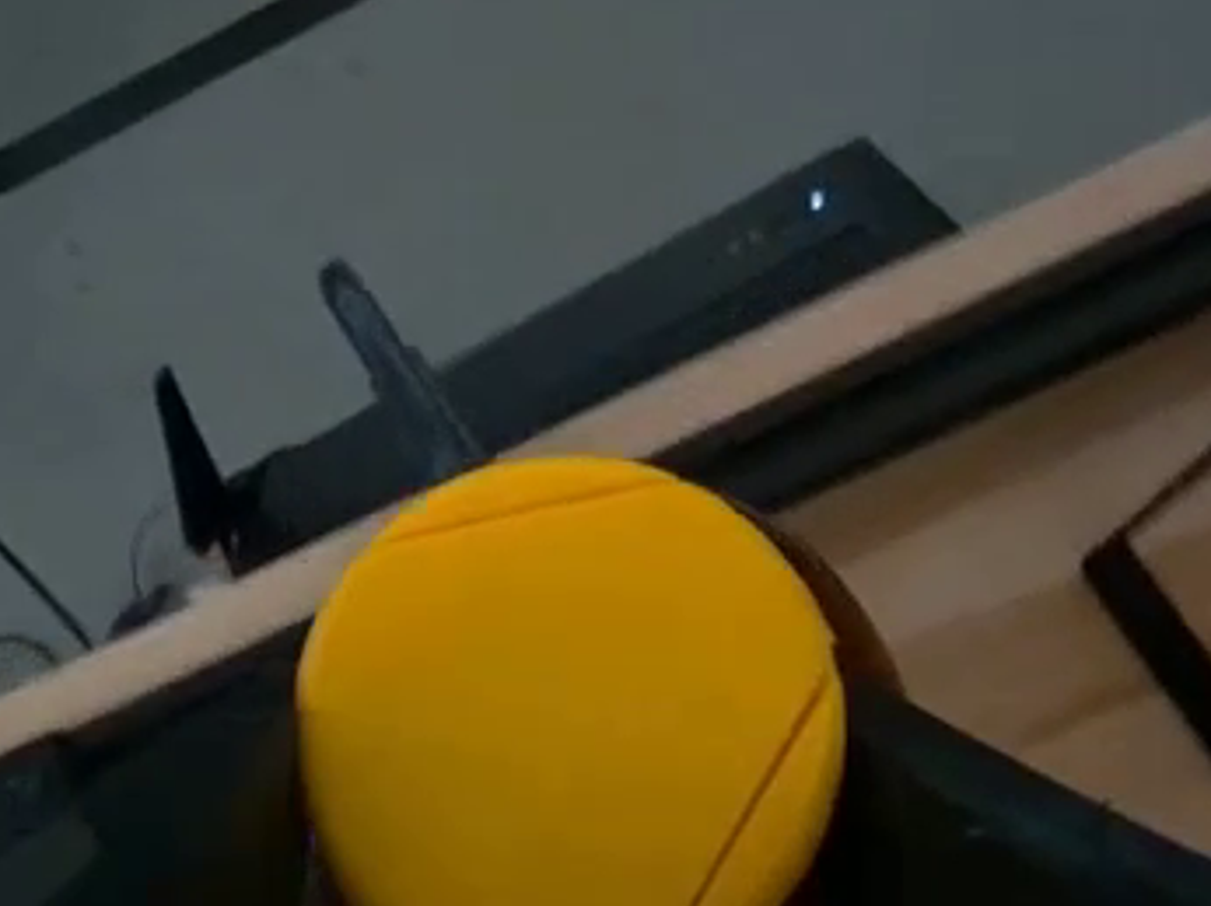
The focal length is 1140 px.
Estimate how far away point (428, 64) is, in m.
1.406
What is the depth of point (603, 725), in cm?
8.9
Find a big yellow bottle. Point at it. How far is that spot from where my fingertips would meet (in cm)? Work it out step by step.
Where the fingertips would meet: at (567, 738), depth ≈ 11.0 cm
Big yellow bottle: at (568, 732), depth ≈ 8.9 cm
Ahead = object depth - fingertip depth = 8.9 - 11.0 = -2.1 cm
Right of the fingertips ≈ -0.2 cm
Down from the fingertips ≈ -0.4 cm
Straight-line distance = sqrt(ahead^2 + right^2 + down^2) = sqrt((-2.1)^2 + (-0.2)^2 + (-0.4)^2) = 2.1 cm
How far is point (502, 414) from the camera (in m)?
0.662
